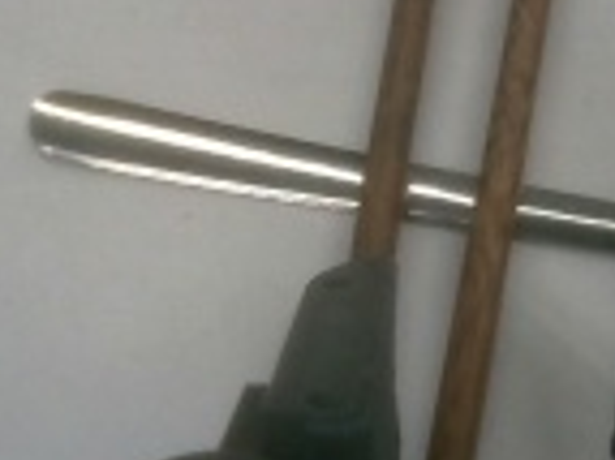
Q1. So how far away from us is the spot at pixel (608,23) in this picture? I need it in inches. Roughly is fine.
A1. About 5 inches

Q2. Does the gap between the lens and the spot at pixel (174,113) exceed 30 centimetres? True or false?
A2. False

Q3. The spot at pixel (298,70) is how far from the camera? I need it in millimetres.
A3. About 139 millimetres

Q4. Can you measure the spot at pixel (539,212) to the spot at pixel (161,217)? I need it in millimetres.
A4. About 53 millimetres

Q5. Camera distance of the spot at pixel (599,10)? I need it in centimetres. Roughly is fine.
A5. About 14 centimetres

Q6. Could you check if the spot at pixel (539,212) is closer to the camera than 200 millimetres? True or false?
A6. True

